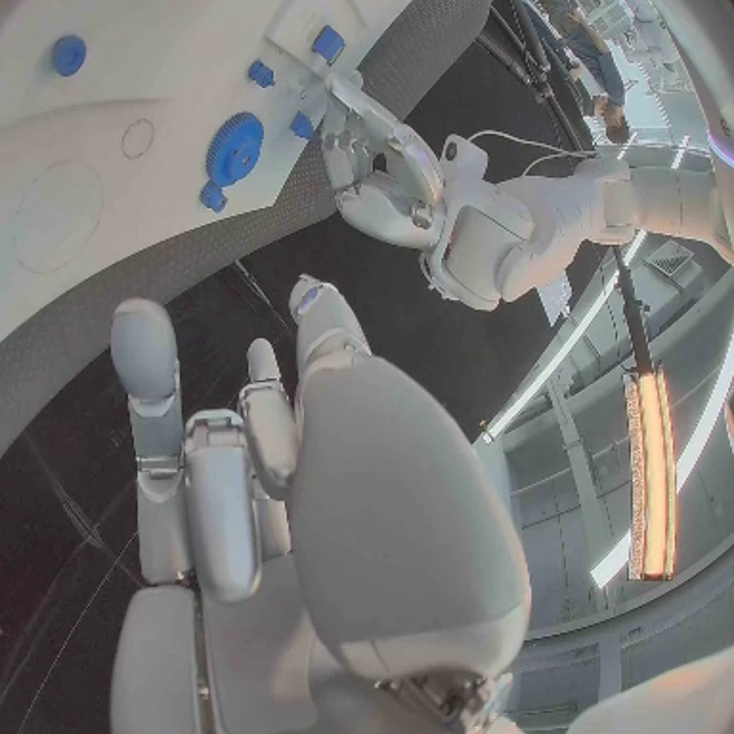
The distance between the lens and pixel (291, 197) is 40.6 centimetres.
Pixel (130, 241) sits 14.5 centimetres from the camera.
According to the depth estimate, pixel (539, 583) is 186.7 centimetres from the camera.
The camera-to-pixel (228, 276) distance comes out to 79.2 centimetres.
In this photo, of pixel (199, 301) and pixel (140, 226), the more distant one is pixel (199, 301).
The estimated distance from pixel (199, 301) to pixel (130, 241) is 65.4 centimetres.
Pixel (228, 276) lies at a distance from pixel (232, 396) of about 34.0 centimetres.
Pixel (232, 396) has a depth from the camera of 74.0 centimetres.
